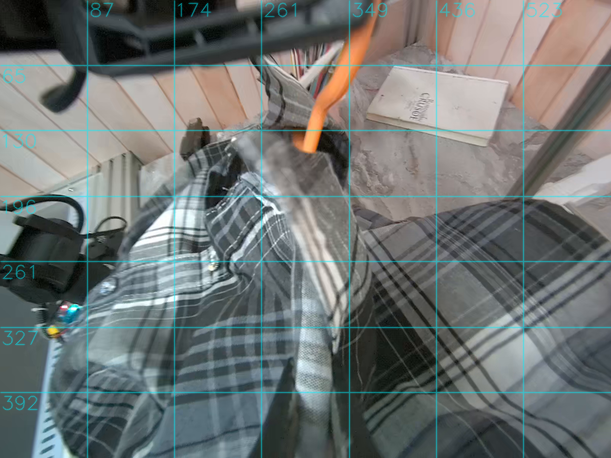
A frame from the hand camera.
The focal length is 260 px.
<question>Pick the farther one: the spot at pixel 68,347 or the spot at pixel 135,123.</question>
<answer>It would be the spot at pixel 135,123.</answer>
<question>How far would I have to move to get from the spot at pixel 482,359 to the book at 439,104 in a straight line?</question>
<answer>About 18.3 inches, straight-line.</answer>
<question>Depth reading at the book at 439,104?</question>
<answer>Maybe 18.4 inches.</answer>
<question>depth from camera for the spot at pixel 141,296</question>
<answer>Looks like 6.8 inches.</answer>
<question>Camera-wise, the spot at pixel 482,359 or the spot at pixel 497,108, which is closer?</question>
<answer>The spot at pixel 482,359 is in front.</answer>
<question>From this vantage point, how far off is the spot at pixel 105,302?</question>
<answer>Roughly 6.8 inches.</answer>
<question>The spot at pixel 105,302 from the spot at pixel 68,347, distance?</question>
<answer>Best guess: 1.2 inches.</answer>
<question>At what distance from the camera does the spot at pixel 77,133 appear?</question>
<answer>The spot at pixel 77,133 sits about 21.5 inches away.</answer>
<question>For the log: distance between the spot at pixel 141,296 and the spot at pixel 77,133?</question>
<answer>That's roughly 22.4 inches.</answer>
